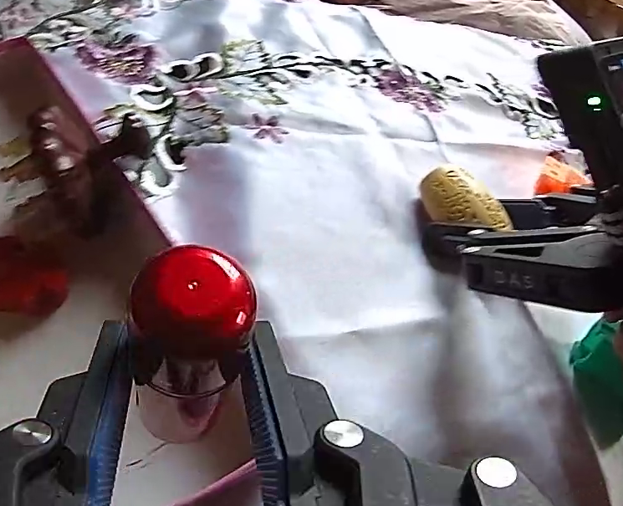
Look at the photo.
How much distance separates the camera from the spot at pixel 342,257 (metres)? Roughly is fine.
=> 0.27 m.
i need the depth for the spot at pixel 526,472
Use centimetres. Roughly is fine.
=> 22 cm.
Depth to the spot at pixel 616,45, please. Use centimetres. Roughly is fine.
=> 18 cm.
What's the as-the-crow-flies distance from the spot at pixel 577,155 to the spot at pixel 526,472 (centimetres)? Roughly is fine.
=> 31 cm.
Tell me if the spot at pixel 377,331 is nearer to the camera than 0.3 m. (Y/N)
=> Y.
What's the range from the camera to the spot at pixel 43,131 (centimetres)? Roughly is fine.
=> 19 cm.
